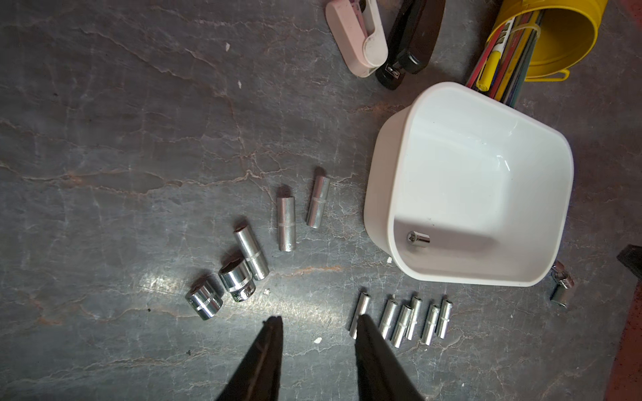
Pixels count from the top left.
Which side of the fingers is the chrome socket near (257, 263) on, and how far over? I need it in meters. Roughly is fine. left: 0.06 m
Estimate how far the long socket near (364, 298) sits to the left or right of the gripper tips. I need it in meters. Roughly is fine. right: 0.05 m
Would the long socket near (364, 298) remain out ahead of the end effector after it moves 0.07 m forward? (Y/N) Y
